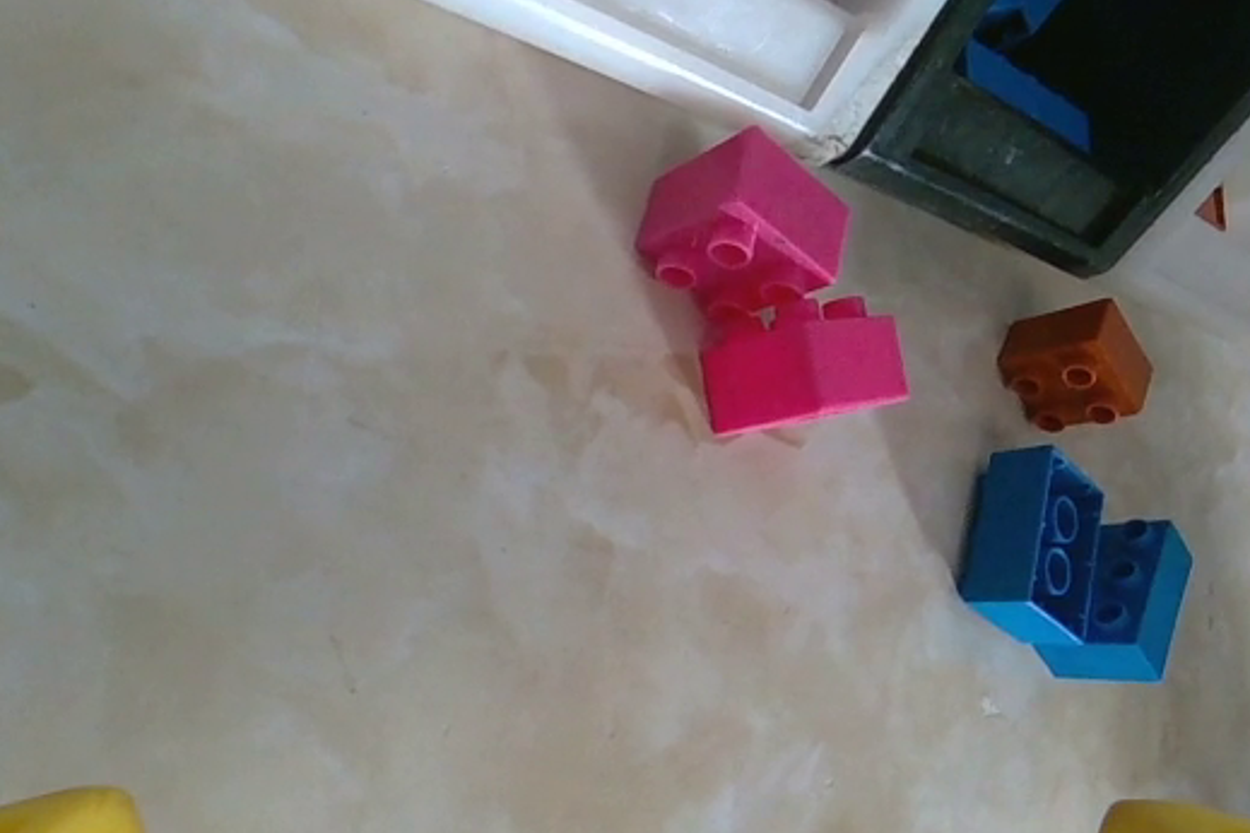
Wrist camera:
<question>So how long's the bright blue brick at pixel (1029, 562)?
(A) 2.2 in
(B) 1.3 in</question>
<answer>A</answer>
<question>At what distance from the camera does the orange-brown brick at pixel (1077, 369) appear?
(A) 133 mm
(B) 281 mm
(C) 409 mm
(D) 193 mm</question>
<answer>B</answer>
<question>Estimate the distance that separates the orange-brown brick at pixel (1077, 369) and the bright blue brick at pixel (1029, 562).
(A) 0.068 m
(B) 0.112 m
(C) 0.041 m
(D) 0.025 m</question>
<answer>A</answer>
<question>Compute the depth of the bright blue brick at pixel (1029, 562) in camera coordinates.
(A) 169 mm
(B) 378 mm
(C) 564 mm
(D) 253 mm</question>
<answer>D</answer>
